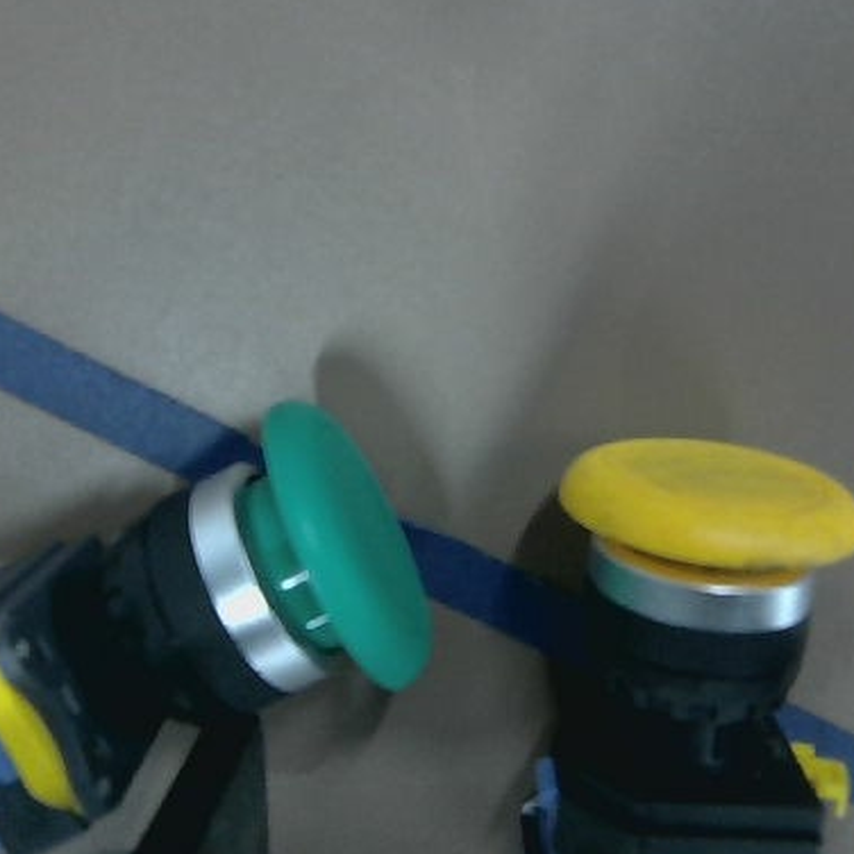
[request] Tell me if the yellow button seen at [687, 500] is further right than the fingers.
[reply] yes
